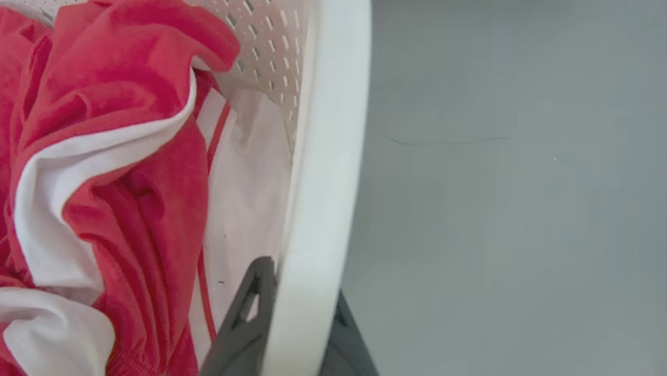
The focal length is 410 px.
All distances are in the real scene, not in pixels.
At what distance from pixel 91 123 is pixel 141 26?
0.041 m

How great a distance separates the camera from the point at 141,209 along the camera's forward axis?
0.143 metres

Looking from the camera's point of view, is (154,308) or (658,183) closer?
(154,308)

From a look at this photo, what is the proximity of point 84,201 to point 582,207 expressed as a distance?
0.230m

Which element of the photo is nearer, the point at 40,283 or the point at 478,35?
the point at 40,283

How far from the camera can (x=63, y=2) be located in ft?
0.581

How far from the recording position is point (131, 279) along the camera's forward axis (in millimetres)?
132

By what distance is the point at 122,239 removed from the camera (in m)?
0.129

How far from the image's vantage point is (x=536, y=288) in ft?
0.712

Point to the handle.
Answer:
(330,107)

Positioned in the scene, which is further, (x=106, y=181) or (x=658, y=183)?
(x=658, y=183)

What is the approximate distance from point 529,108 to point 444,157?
53mm

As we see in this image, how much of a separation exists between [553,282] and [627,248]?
0.041 m

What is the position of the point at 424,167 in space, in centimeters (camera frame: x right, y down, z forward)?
(4.8, -1.1, 22.6)

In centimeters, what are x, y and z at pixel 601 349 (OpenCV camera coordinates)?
(13.2, 8.0, 21.3)

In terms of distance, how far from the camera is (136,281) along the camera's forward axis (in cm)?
13.3

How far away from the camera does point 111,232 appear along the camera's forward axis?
0.409 ft

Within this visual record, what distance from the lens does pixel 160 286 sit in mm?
143
